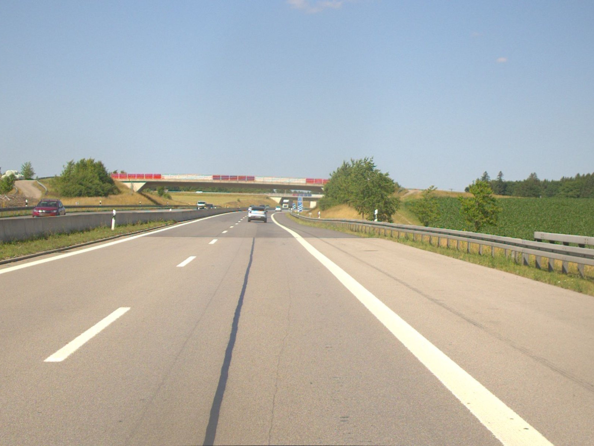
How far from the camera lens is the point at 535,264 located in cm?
3001

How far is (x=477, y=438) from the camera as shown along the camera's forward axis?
8.27m

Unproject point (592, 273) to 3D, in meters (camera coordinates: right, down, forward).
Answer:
(5.95, 1.01, 25.72)

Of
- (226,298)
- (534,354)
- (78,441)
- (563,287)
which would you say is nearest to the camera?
(78,441)

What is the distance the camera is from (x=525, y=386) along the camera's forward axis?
34.7ft

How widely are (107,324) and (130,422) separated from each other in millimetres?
6959

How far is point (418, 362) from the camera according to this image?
12067mm

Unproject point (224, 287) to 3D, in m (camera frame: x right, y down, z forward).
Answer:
(-1.28, 1.12, 22.27)

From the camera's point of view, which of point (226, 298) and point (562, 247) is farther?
point (562, 247)

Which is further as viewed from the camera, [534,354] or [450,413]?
[534,354]

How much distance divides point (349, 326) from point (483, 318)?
7.57ft

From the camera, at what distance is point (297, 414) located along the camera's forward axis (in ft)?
29.7

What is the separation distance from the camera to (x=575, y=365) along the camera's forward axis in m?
12.0

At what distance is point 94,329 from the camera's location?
582 inches

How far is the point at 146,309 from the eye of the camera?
1756 cm

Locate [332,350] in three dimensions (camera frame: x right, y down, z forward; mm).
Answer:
(367, 1303, 13077)

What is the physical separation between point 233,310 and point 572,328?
480 centimetres

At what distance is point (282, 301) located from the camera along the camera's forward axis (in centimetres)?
1920

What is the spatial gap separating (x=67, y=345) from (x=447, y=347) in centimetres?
399

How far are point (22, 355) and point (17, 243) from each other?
2526 centimetres

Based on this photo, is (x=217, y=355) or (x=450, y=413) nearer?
(x=450, y=413)

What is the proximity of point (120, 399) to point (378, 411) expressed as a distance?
2026 mm

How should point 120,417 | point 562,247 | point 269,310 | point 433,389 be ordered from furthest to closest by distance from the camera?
1. point 562,247
2. point 269,310
3. point 433,389
4. point 120,417
